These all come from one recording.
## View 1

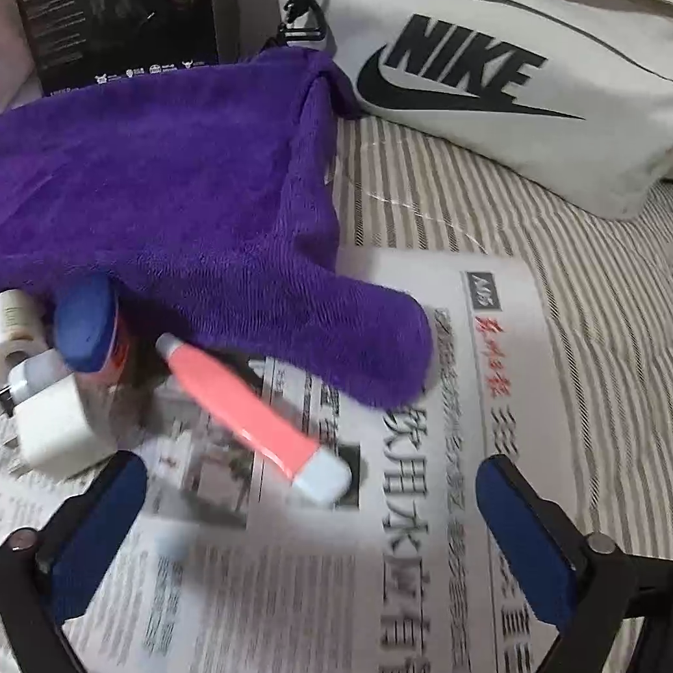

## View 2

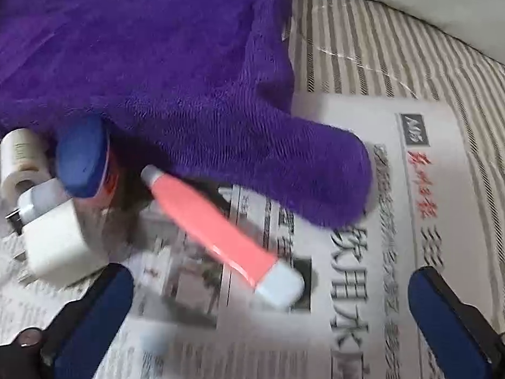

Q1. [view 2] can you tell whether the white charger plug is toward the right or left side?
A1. left

